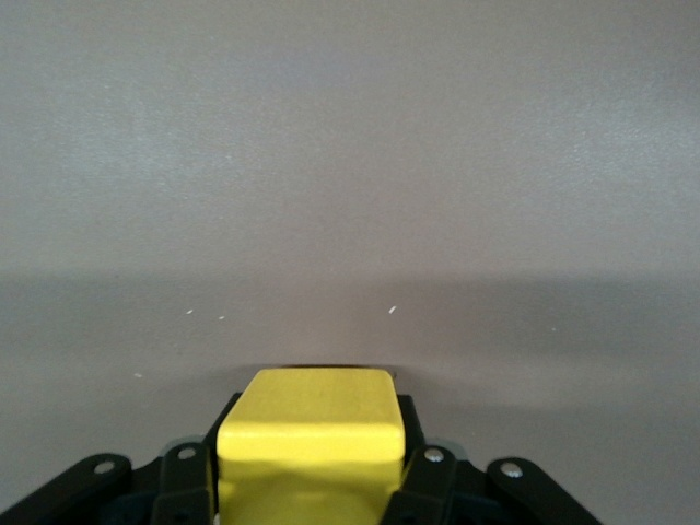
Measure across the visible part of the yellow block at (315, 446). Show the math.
Actual span ≈ 4.9 cm
Opposite edges: (218, 446), (404, 446)
Span in pixels = 404 - 218 = 186 px
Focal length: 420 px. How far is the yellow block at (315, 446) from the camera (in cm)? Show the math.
Distance = focal length * actual span / span in pixels = 420 * 4.9 / 186 = 11.1 cm
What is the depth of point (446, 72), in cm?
15.7
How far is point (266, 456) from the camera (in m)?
0.11
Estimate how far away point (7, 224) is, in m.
0.17
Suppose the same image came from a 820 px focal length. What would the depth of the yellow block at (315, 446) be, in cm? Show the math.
Distance = focal length * actual span / span in pixels = 820 * 4.9 / 186 = 21.6 cm
